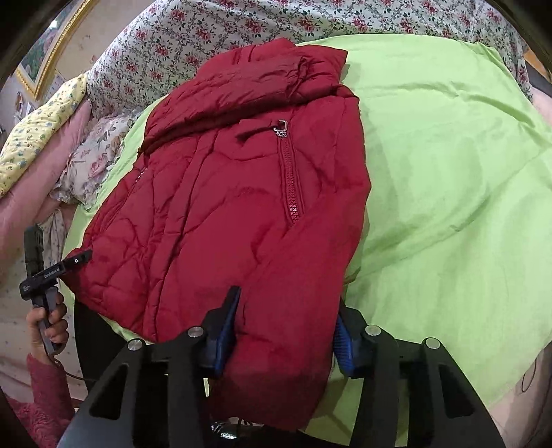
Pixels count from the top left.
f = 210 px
**Question:** I'd like to know the distance between pixel column 262, row 308 and pixel column 213, row 92. (Unit: meters) Round it. Digits only.
**Answer:** 0.35

**Question:** I'd like to know the distance between pixel column 136, row 145 and pixel column 208, row 82. (Unit: meters) Round it. Digits only.
**Answer:** 0.38

**Question:** I'd like to know the distance between pixel column 136, row 220 and pixel column 402, row 88. (Unit: meters) Round it. Digits only.
**Answer:** 0.47

